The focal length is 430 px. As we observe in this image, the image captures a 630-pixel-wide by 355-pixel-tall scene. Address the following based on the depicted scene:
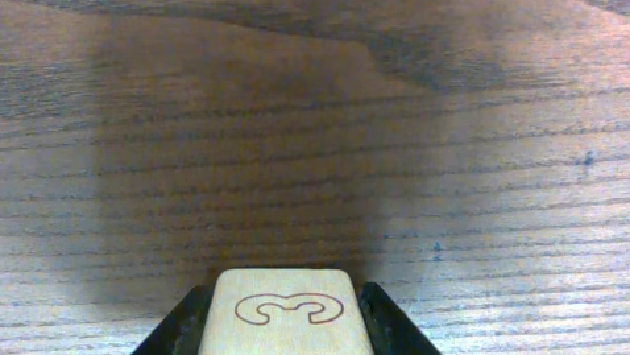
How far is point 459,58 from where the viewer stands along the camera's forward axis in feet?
0.296

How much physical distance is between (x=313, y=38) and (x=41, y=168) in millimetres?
62

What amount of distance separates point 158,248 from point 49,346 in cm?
3.6

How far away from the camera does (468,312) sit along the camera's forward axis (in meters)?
0.106

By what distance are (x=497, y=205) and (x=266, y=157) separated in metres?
0.053

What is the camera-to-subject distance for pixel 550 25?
3.58 inches

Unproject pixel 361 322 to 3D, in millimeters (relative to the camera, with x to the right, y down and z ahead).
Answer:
(8, 26, 81)

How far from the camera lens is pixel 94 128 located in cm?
8.4

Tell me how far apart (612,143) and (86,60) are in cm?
11.4

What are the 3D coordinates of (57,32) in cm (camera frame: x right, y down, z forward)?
(-5.1, -2.8, 7.8)

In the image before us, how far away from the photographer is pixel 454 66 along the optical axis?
0.091m

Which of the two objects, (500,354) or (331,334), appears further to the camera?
(500,354)

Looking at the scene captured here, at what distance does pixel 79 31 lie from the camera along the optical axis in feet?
0.259

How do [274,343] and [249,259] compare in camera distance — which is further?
[249,259]

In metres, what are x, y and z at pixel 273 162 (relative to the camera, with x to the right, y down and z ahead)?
(-0.009, -0.003, 0.091)

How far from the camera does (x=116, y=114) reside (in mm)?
84

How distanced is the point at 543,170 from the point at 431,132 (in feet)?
0.091

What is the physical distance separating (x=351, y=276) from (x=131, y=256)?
0.163ft

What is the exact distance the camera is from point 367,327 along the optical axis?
0.081m

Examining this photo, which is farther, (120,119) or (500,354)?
(500,354)

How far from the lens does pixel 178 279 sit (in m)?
0.095
